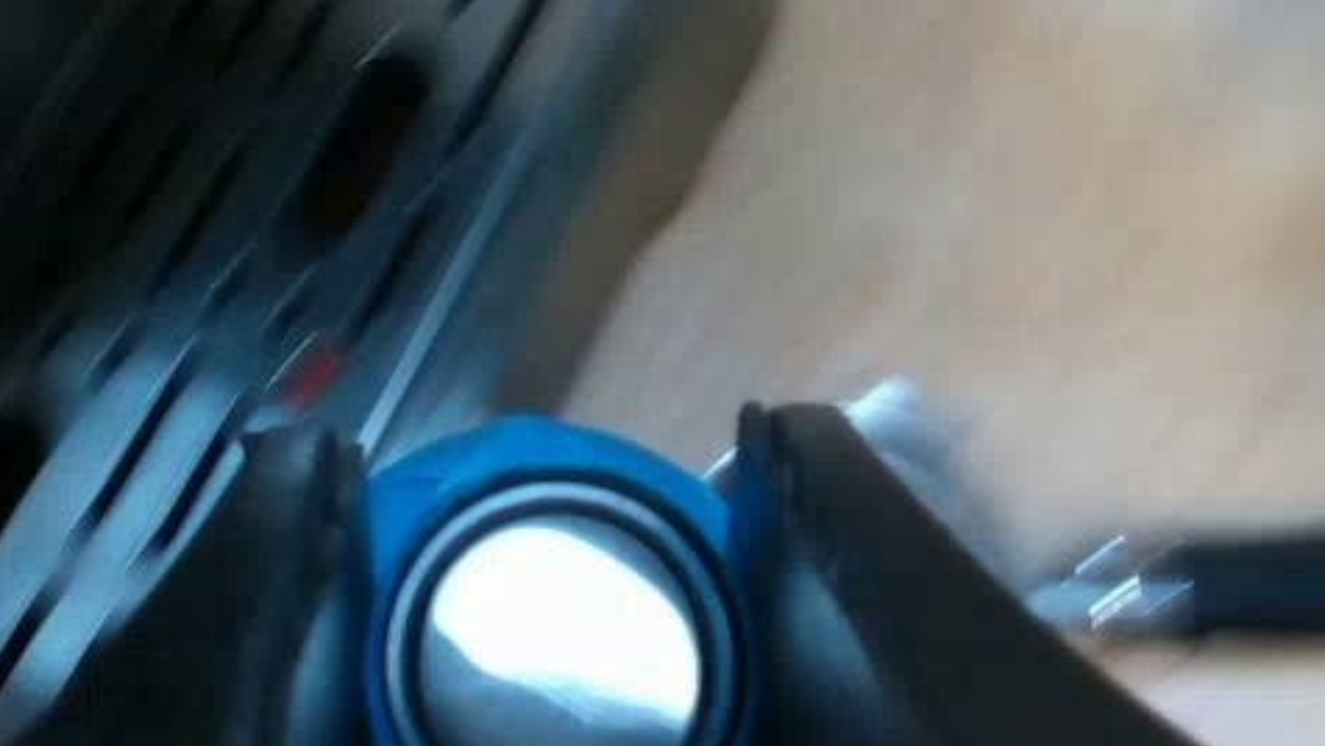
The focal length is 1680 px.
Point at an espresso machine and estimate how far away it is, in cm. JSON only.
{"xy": [126, 135], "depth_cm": 38.3}
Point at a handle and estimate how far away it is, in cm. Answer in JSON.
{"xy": [1265, 585], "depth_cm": 30.6}
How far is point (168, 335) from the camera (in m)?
0.35
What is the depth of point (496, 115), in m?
0.36
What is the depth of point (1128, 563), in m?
0.31
